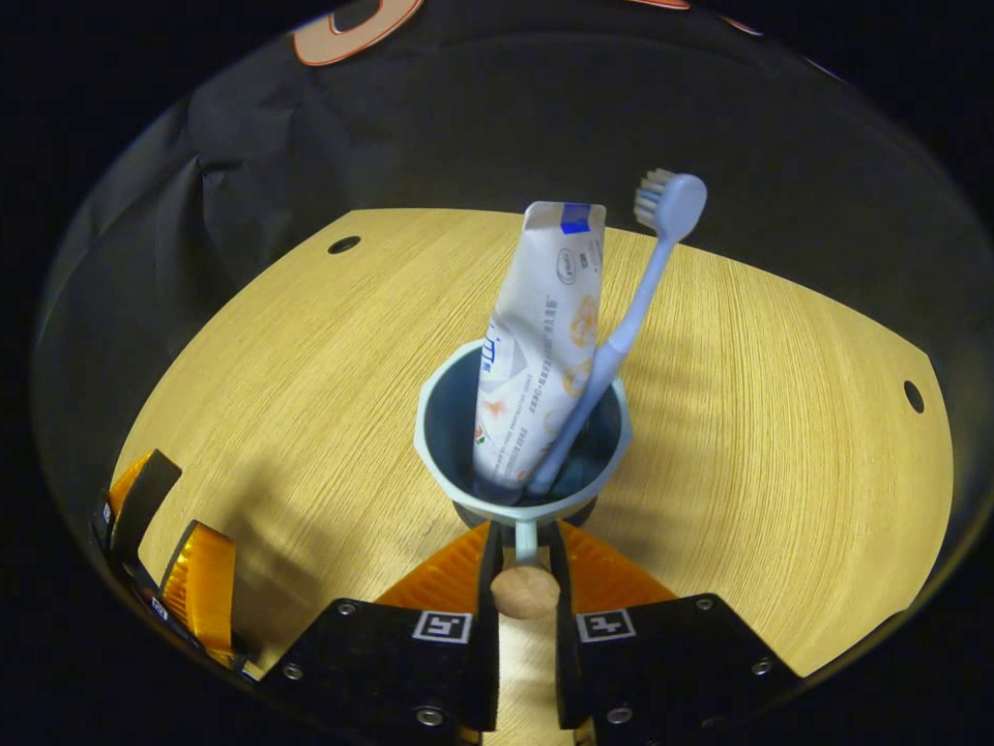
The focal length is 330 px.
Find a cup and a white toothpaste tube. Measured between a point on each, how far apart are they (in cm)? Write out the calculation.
Cup: at (445, 415), depth ≈ 14.3 cm
White toothpaste tube: at (537, 350), depth ≈ 9.9 cm
Difference across the image ≈ 4.7 cm
Depth difference = 14.3 − 9.9 = 4.4 cm
Distance = √(difference across the image² + depth difference²) = √(4.7² + 4.4²) = 6.4 cm
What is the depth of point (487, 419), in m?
0.12
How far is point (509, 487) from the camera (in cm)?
13.2
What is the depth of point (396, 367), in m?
0.30
